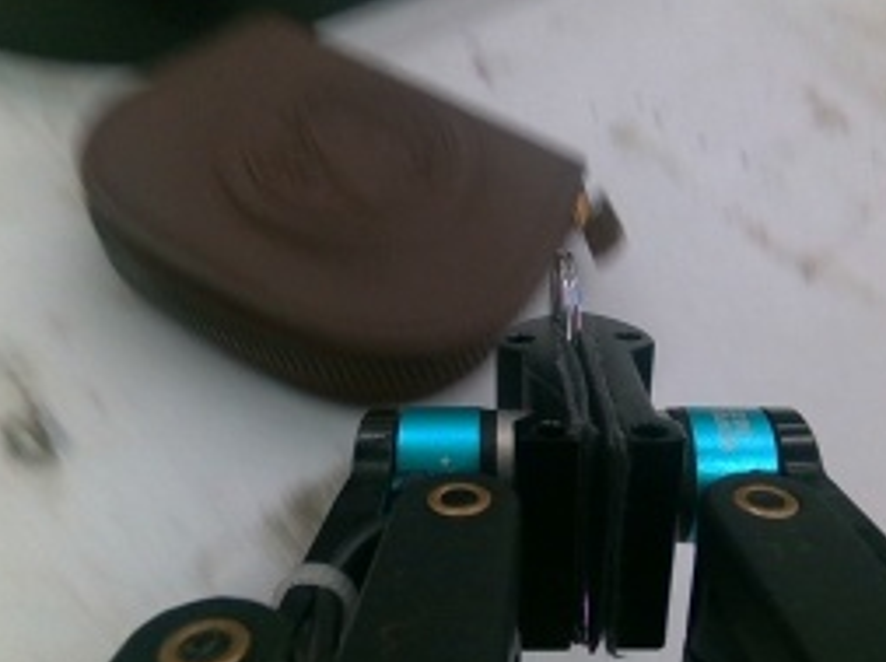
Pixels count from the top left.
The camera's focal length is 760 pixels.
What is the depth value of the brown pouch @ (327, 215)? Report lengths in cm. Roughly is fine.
Approximately 16 centimetres.
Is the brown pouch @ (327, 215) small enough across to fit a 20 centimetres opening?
Yes.
